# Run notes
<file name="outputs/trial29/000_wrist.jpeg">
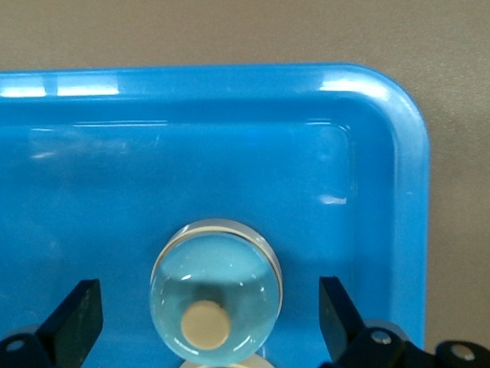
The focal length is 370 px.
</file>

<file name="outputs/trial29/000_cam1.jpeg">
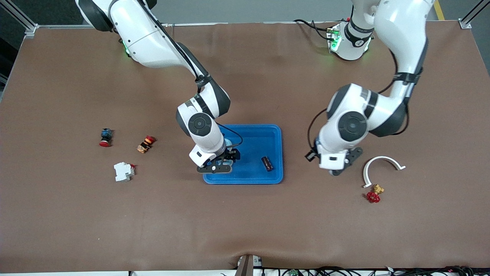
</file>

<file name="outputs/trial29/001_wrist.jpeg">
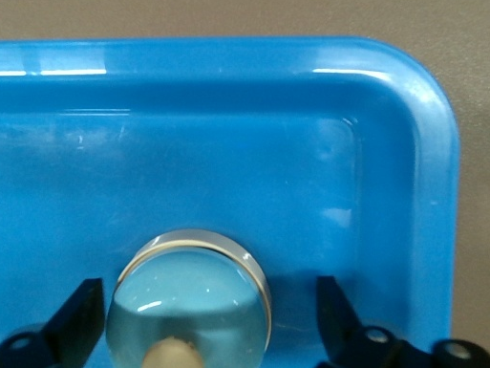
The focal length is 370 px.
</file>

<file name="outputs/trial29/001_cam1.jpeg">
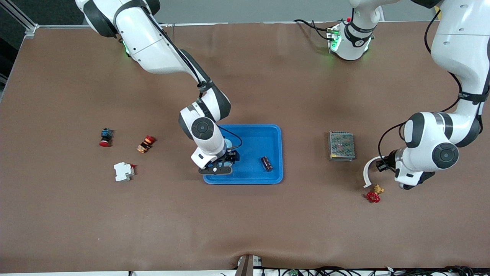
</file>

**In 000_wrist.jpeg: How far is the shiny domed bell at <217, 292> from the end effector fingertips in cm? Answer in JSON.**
{"answer_cm": 1.3}

